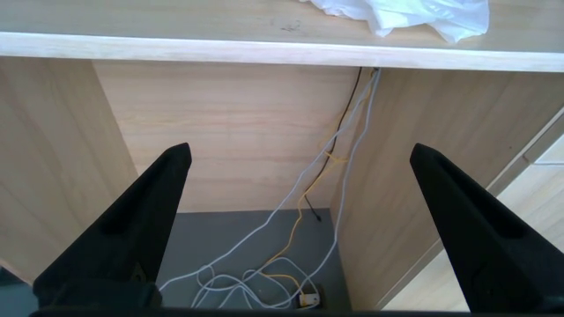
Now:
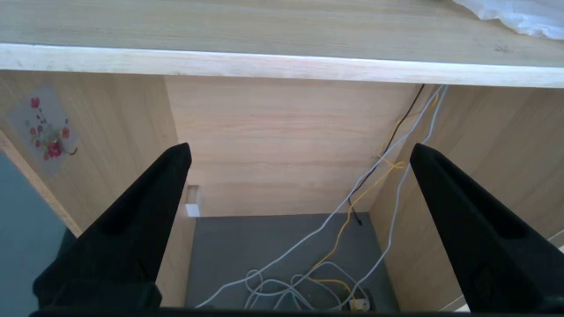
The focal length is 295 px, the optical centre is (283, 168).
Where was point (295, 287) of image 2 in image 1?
[246, 282]
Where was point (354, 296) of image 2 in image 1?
[303, 291]
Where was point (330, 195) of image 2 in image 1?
[287, 191]
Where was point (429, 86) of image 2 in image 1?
[364, 80]
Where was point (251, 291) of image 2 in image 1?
[201, 286]
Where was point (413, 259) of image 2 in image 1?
[359, 254]
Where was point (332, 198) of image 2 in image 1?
[289, 194]
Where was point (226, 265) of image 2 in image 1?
[179, 259]
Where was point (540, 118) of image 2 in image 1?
[442, 108]
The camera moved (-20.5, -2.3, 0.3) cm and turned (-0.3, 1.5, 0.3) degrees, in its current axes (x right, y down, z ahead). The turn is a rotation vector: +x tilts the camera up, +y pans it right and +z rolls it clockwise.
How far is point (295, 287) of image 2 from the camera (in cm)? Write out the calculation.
Same point in image 1: (246, 282)
Lens distortion: small
Corrected for the turn = (246, 282) rotated by (0.3, -1.5, -0.3) degrees = (239, 281)
Shift in x = 239 - 295 = -56 px
Pixels from centre = 239 - 283 = -44 px
Depth = (focal length · move right - pixels from centre · move ahead) / shift = (295 · (-20.5) - (-44) · 0.3) / (-56) = (-6047.5 - (-13.2)) / (-56) = -6034.3 / (-56) = 107.8 cm
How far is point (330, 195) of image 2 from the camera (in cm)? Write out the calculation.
Same point in image 1: (287, 191)
Lens distortion: small
Corrected for the turn = (287, 191) rotated by (0.3, -1.5, -0.3) degrees = (279, 189)
Shift in x = 279 - 330 = -51 px
Pixels from centre = 279 - 283 = -4 px
Depth = (focal length · move right - pixels from centre · move ahead) / shift = (295 · (-20.5) - (-4) · 0.3) / (-51) = (-6047.5 - (-1.2)) / (-51) = -6046.3 / (-51) = 118.6 cm
